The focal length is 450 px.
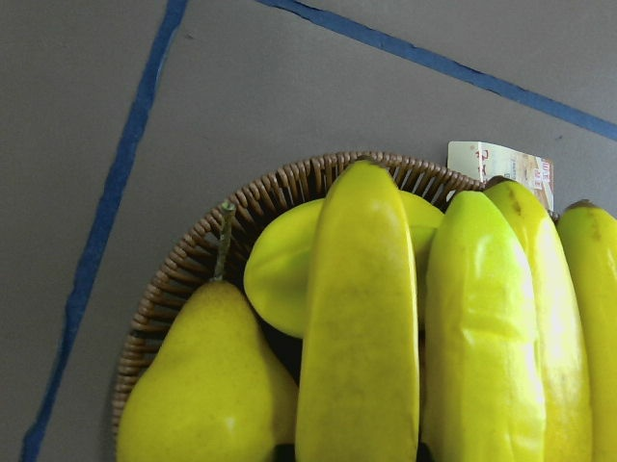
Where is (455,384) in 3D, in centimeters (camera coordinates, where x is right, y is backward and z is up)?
(4.7, -14.4, -5.0)

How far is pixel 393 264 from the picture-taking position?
13.8 centimetres

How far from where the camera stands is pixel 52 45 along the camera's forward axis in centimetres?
22.6

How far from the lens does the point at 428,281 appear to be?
165 millimetres

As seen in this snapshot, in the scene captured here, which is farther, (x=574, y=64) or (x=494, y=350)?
(x=574, y=64)

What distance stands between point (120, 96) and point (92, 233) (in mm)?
72

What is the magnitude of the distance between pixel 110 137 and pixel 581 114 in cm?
28.7

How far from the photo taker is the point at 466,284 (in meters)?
0.152

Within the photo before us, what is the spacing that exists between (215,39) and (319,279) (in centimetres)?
16.4

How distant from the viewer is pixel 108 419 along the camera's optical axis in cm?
22.5

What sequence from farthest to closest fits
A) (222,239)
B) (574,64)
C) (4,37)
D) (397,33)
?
(574,64)
(397,33)
(4,37)
(222,239)

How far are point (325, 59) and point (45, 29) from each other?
5.76 inches

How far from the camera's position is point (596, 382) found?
175 mm

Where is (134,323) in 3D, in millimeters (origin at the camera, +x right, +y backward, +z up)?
(-74, -189, -40)

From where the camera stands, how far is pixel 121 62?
23.3cm

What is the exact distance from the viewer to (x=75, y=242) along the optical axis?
225 mm

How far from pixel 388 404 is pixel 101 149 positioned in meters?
0.188

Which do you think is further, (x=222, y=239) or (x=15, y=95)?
(x=15, y=95)

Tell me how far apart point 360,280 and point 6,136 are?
0.196m

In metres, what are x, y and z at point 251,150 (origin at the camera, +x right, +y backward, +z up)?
(-0.032, -0.245, 0.043)

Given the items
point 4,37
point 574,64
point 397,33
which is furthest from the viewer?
point 574,64

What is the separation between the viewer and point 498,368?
5.62 inches

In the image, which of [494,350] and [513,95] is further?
[513,95]
